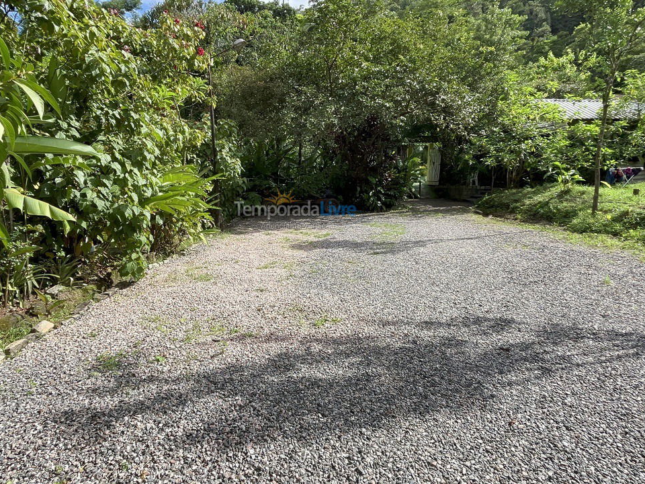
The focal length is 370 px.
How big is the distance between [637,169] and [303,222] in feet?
32.2

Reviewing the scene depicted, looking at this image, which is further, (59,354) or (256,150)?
(256,150)

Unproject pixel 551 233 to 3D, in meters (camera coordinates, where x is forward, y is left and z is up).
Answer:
(6.18, -3.64, 0.13)

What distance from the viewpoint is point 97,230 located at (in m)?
3.18

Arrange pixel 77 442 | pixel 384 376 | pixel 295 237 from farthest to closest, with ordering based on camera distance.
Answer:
1. pixel 295 237
2. pixel 384 376
3. pixel 77 442

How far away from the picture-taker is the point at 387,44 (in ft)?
29.8

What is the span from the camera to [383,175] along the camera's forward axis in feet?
31.4

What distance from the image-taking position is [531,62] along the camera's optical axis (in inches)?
798

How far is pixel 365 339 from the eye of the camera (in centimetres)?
259

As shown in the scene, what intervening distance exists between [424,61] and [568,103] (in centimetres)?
660

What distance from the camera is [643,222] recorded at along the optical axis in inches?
232

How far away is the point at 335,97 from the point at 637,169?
8697 mm

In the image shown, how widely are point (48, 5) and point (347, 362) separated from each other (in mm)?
3056

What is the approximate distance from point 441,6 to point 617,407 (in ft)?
59.8

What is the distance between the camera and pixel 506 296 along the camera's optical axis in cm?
344

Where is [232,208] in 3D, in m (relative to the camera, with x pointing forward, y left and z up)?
(7.62, 1.90, 0.69)

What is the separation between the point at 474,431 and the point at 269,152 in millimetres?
8237

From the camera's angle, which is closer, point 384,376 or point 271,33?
point 384,376

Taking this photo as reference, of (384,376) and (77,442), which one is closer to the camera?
(77,442)

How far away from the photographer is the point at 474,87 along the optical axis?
10.7 m

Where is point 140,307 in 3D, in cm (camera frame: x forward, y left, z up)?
(306, 156, -56)

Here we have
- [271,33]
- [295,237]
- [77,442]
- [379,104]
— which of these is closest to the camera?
[77,442]

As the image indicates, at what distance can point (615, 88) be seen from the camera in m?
7.62
